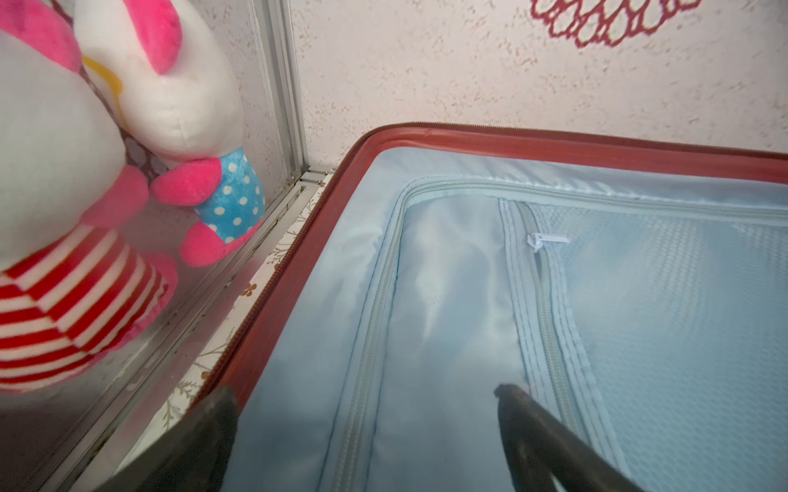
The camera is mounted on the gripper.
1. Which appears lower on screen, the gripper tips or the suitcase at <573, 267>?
In the shot, the gripper tips appear lower than the suitcase at <573, 267>.
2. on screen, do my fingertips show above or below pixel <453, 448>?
In the 2D image, the fingertips are above pixel <453, 448>.
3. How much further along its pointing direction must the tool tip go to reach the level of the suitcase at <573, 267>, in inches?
Roughly 2.6 in ahead of the tips.
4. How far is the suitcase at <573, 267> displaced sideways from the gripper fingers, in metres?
Approximately 0.109 m to the right.
